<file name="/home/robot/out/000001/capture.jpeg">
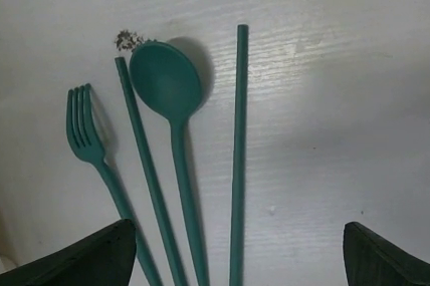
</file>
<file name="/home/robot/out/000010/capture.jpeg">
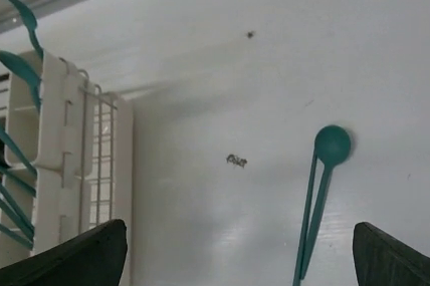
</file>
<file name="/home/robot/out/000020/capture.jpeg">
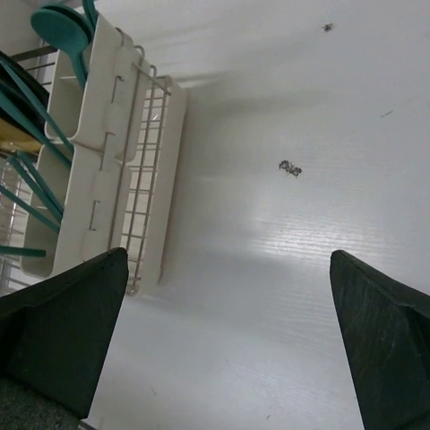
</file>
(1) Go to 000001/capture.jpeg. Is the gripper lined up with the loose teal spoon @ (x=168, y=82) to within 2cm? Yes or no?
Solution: no
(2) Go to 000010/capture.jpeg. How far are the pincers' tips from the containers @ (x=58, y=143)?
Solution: I estimate 34.8cm.
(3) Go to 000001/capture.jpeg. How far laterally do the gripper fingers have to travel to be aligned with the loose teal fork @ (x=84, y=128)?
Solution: Close to 9.9cm left.
